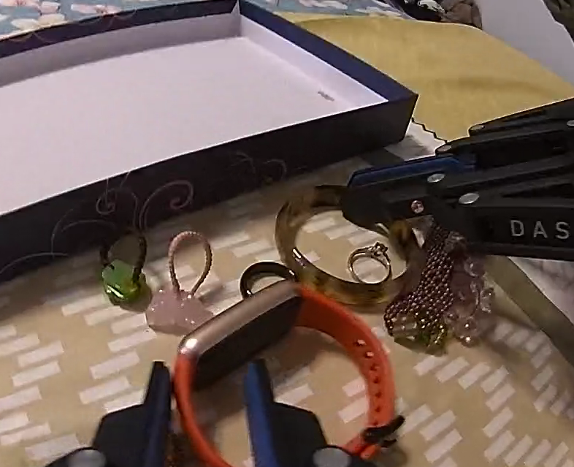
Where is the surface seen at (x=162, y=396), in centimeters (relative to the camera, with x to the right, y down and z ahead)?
(-2.7, 3.7, 9.4)

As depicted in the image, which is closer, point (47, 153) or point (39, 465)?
point (39, 465)

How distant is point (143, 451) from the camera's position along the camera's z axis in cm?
7.4

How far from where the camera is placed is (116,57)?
29.2 cm

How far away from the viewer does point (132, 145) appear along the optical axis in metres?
0.22

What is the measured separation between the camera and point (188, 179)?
0.18 meters

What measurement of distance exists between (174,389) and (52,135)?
0.17m

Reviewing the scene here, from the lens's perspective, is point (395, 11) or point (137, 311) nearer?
point (137, 311)

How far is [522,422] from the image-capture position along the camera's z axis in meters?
0.14

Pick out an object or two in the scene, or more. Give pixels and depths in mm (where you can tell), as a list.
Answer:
- ring [366,258]
- green charm [122,283]: 149 mm
- tortoiseshell bangle [297,243]
- beaded bracelet [436,294]
- pink charm [180,305]: 146 mm
- dark blue box [129,214]: 167 mm

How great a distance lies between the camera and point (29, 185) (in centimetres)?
18.4

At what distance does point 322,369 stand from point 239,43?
280mm

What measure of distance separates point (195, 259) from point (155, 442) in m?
0.10

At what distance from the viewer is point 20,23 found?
0.48 metres

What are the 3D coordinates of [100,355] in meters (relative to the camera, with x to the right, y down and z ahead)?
(-0.060, 0.040, 0.134)

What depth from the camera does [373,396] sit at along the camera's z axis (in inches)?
5.46

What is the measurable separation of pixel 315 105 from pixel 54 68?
181 mm
